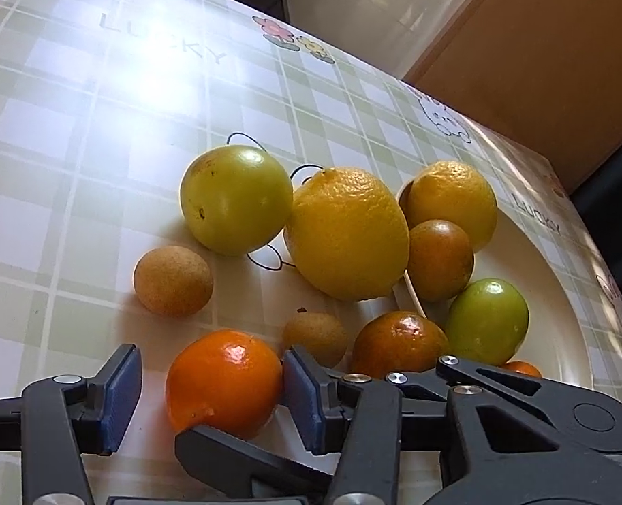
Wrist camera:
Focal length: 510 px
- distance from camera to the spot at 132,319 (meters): 0.178
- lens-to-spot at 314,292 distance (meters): 0.243
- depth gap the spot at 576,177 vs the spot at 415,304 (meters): 0.488
